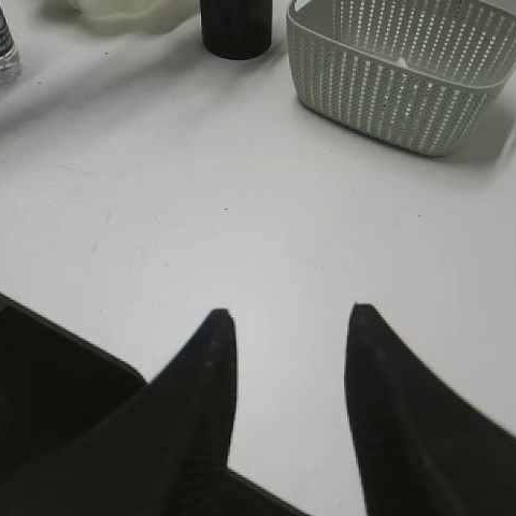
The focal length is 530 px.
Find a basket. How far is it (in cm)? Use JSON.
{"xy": [409, 72], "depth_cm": 42.7}
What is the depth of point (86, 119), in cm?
49.7
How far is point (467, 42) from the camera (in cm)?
53.8
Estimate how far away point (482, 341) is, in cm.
38.0
